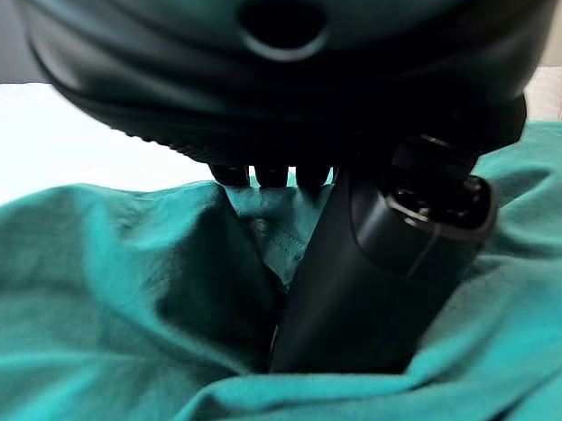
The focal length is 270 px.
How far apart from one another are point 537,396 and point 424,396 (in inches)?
1.09

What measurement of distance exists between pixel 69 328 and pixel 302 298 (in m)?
0.079

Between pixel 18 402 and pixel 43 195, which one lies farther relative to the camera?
pixel 43 195

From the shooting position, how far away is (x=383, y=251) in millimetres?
61

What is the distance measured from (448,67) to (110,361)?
0.115 meters

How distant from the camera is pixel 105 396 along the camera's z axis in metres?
0.078

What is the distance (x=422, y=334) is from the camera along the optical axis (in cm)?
7.2

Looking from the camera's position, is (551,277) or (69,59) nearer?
(69,59)

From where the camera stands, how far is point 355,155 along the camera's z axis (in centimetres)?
7.3

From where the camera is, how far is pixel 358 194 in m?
0.065

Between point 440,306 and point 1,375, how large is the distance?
4.87 inches

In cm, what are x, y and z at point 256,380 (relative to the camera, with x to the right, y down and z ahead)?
(-0.7, 4.6, 7.3)

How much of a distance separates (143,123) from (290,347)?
7.5cm

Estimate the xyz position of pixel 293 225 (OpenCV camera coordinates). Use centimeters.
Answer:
(0.6, 0.7, 11.8)

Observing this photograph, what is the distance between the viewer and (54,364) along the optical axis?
0.084 m

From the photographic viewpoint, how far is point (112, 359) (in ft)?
0.278

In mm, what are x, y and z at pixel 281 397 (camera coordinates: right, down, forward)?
(0, 49, 70)

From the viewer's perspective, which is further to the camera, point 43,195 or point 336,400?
point 43,195

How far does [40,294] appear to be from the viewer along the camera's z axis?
4.01 inches

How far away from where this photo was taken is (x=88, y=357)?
8.5 centimetres

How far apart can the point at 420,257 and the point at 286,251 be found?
6.1 centimetres
